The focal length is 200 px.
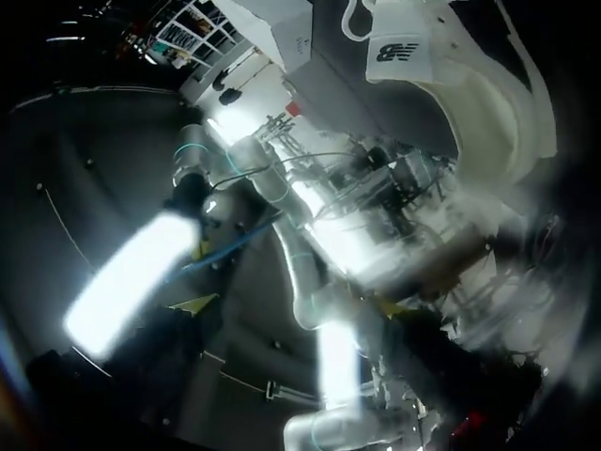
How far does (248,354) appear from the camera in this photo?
240.0 cm

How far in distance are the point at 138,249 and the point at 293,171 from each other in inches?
58.83

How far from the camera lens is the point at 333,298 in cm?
58.3

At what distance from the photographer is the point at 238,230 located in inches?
158.93

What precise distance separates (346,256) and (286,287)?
1921mm

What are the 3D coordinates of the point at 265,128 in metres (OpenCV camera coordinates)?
(-0.256, -0.862, 1.551)

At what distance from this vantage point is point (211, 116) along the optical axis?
3988mm

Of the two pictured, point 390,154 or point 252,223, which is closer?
point 390,154

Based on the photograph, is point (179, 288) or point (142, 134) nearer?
point (179, 288)

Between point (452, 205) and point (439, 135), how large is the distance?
2.169 m

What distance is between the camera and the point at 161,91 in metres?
3.083

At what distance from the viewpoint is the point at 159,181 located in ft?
8.765

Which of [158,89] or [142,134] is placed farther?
[158,89]

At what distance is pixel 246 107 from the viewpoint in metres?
3.810

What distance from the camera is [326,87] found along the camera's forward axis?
2.205ft

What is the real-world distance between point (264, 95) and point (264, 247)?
11.174 ft

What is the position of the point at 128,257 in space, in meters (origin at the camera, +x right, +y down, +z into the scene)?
(-1.384, 0.247, 1.205)

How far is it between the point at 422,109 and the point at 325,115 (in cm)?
114.2

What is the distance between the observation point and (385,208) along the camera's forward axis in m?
2.039

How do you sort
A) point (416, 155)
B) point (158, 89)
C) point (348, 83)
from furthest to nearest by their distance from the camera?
point (158, 89), point (416, 155), point (348, 83)

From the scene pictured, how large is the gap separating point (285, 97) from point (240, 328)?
4.454 metres

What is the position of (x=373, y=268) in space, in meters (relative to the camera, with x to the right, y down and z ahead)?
(2.204, 1.127, 5.206)

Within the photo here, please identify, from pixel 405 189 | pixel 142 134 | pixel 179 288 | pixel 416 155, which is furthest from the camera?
pixel 142 134
